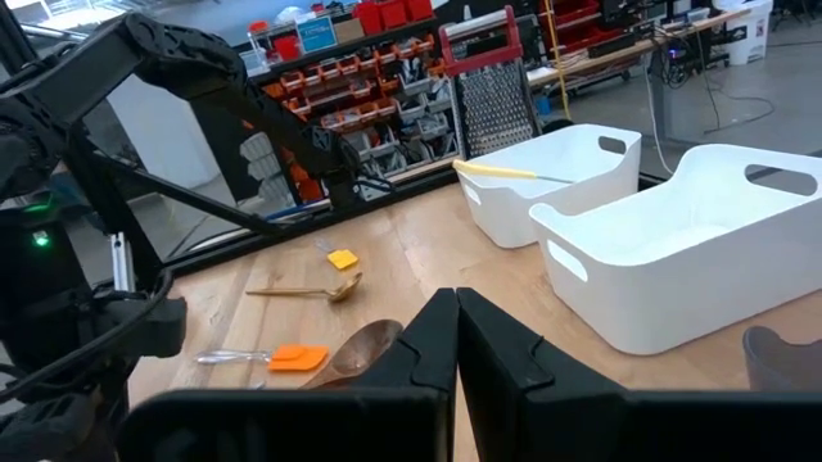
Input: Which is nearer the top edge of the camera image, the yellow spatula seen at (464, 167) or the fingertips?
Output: The yellow spatula seen at (464, 167) is nearer the top of the camera image than the fingertips.
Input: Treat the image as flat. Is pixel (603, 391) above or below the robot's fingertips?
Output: Pixel (603, 391) appears below the robot's fingertips in the image.
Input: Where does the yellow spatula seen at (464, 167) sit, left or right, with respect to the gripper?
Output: right
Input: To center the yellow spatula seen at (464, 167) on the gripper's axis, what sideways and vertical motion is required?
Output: Shift 55 millimeters to the right and 53 millimeters down.
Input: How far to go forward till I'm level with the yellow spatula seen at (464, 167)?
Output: It's 439 millimeters.
